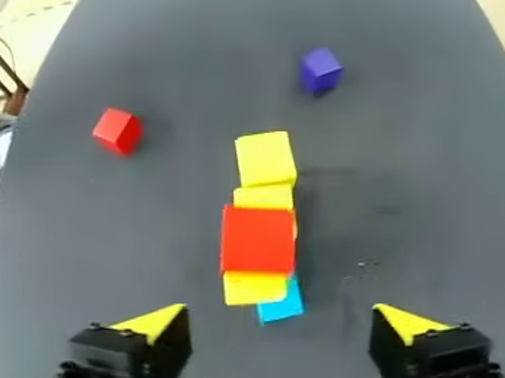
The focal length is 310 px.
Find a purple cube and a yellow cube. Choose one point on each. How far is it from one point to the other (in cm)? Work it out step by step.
Purple cube: at (321, 70), depth ≈ 26.7 cm
Yellow cube: at (263, 155), depth ≈ 17.0 cm
Offset in the image plane ≈ 10.4 cm
Depth offset = 26.7 - 17.0 = 9.7 cm
Distance = √(offset in the image plane² + depth offset²) = √(10.4² + 9.7²) = 14.2 cm
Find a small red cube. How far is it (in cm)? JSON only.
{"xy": [117, 130], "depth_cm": 23.2}
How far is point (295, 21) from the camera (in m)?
0.325
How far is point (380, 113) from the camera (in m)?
0.293
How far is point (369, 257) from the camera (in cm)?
24.9
